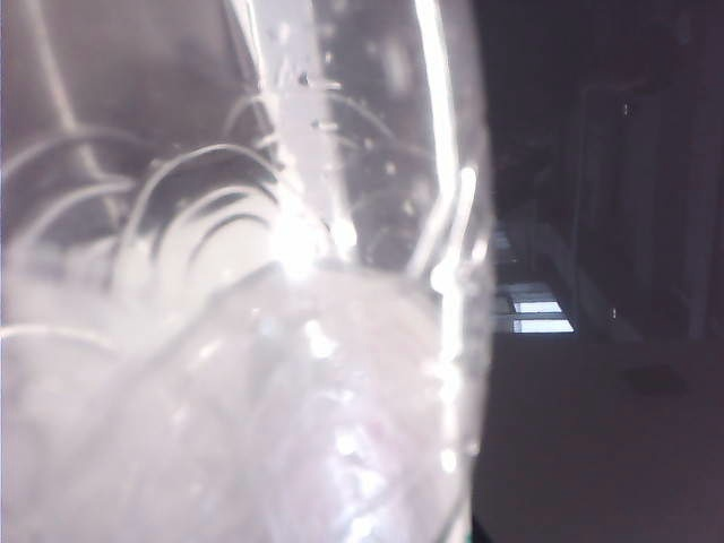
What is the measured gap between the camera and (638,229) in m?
0.437
